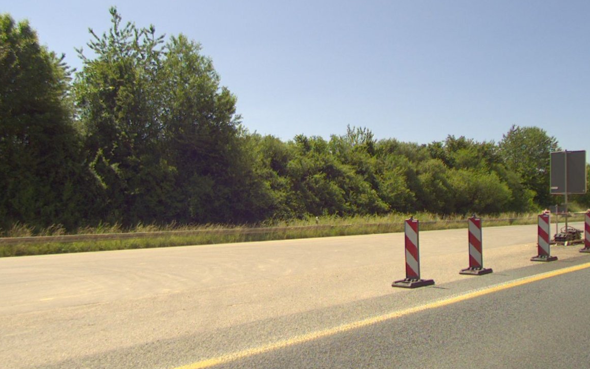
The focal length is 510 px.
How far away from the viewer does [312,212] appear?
134 ft

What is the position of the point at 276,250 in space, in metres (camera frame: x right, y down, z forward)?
(-0.78, 2.53, 20.27)

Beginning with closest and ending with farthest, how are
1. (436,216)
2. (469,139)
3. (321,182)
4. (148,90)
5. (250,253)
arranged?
(250,253), (148,90), (321,182), (436,216), (469,139)

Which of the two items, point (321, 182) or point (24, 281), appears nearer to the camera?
point (24, 281)

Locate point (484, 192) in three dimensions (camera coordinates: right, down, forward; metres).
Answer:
(21.61, 0.97, 60.87)

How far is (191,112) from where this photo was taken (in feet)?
114

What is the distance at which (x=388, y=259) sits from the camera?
1455cm

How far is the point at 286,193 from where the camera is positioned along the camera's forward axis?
37343 mm

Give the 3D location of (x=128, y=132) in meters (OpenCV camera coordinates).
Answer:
(-11.10, -3.35, 33.02)

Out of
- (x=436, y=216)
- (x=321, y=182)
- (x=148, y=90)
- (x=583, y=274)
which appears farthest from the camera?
(x=436, y=216)

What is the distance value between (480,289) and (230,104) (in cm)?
3213

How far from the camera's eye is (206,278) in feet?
36.8

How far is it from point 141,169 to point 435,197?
31.1m

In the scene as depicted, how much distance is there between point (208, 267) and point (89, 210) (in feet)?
59.2

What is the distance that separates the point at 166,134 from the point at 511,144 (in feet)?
214

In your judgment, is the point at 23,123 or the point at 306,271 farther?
the point at 23,123

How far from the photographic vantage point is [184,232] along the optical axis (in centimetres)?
2700

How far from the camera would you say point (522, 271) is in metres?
11.5

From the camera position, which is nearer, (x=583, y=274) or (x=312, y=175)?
(x=583, y=274)

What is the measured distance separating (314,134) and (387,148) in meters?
11.2

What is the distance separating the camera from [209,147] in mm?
35318

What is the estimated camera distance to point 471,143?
68122mm

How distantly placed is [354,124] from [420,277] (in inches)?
2149
